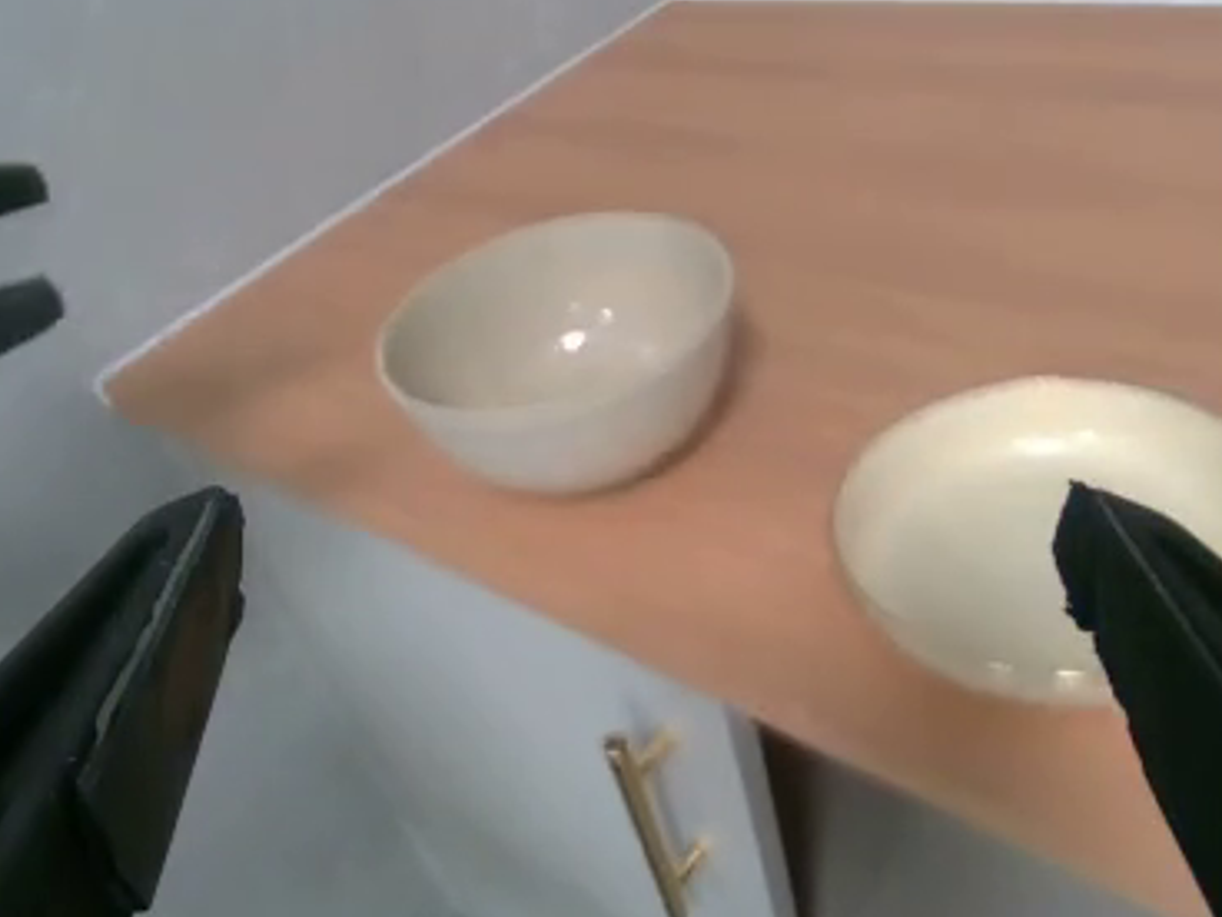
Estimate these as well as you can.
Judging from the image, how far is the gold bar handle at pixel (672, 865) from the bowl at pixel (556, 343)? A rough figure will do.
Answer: ~25 centimeters.
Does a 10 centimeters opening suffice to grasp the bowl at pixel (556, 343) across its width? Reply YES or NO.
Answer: NO.
